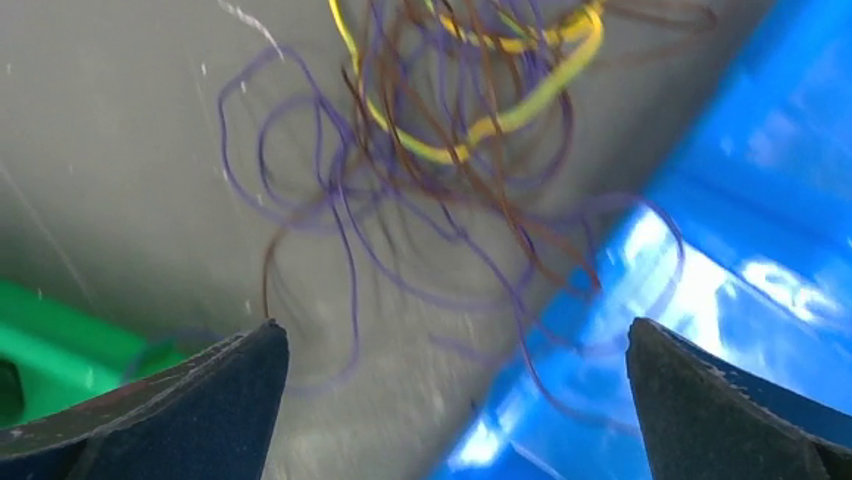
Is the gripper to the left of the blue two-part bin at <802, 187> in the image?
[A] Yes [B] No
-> A
